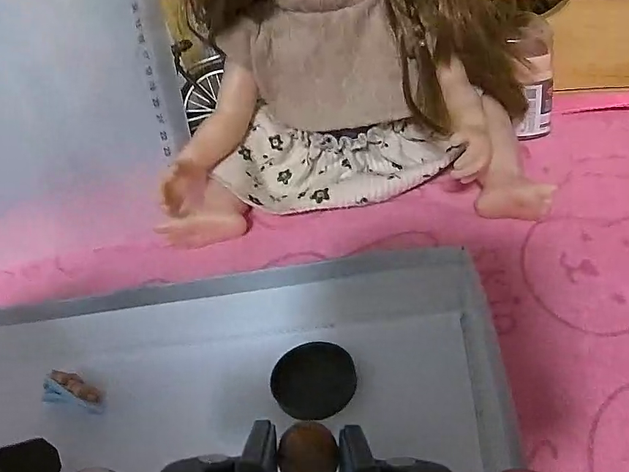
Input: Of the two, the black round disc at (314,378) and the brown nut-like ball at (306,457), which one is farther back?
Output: the black round disc
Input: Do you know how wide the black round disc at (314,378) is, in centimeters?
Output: 3.3 cm
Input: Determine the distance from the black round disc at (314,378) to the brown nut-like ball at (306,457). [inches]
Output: 3.3 in
